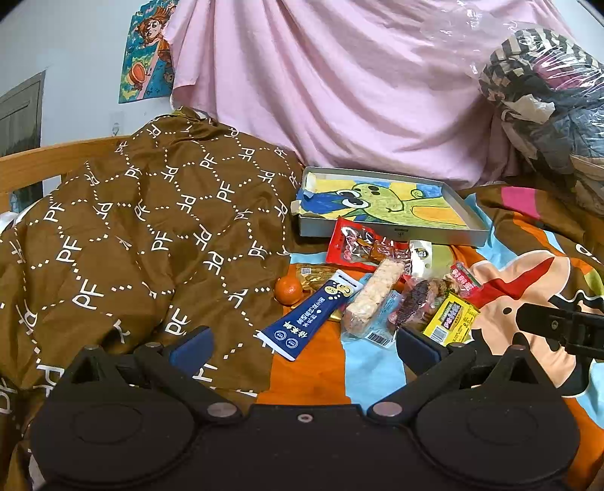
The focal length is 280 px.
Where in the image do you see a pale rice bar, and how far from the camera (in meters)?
(372,297), 0.317 meters

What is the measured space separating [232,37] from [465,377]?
30.60 inches

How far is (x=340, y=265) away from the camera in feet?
1.338

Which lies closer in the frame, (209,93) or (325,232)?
(325,232)

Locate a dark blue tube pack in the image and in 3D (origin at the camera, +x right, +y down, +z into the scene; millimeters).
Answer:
(313, 315), at (9, 61, 308)

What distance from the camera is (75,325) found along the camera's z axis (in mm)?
165

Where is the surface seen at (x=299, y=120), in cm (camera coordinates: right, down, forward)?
(-1.5, -32.7, 60.3)

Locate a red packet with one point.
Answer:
(359, 249)

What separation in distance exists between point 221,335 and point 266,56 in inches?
24.28

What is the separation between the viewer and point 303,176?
0.595m

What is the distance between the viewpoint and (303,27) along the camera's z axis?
20.72 inches

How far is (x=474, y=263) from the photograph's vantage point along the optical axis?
41.8cm

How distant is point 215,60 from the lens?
1.764 ft

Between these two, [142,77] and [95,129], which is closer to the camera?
[142,77]

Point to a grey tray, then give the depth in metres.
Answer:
(393,233), 0.441 metres

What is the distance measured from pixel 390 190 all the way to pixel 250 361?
1.693 ft

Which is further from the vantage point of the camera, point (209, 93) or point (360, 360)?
point (209, 93)

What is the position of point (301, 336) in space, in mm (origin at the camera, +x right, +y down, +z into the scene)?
(-4, 78, 284)

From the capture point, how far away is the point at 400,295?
0.356 m

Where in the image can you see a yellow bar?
[451, 319]

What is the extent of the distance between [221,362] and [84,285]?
0.148 m

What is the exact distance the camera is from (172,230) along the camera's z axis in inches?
13.46

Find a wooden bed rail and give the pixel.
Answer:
(34, 170)
